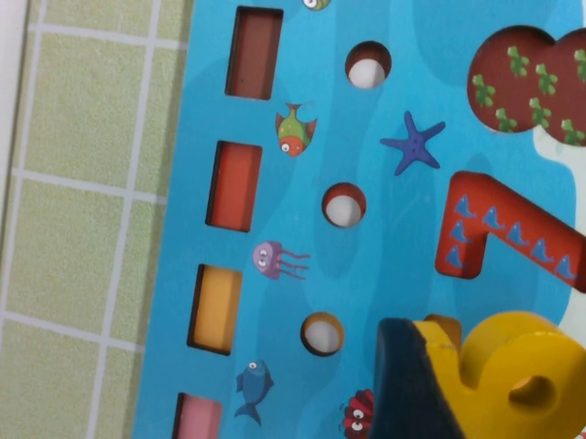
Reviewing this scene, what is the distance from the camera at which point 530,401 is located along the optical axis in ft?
0.388

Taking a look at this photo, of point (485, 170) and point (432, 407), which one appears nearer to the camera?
point (432, 407)

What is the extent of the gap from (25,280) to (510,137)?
15.2cm

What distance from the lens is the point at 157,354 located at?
164 millimetres

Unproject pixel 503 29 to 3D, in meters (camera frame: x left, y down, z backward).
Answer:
(-0.052, -0.049, -0.142)

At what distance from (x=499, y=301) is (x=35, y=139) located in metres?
0.148

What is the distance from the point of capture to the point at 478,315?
14.1cm

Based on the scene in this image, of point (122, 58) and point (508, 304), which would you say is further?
point (122, 58)

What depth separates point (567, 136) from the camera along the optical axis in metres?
0.137

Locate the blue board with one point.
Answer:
(385, 248)

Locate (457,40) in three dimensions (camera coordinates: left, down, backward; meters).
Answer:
(-0.041, -0.047, -0.143)

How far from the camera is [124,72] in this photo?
0.565 ft

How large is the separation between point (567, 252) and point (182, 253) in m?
0.102

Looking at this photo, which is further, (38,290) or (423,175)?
(38,290)

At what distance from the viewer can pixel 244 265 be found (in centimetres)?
15.7

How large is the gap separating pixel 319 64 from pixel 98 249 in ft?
0.290

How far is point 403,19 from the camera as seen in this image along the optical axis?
14.7cm

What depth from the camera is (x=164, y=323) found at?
0.163m
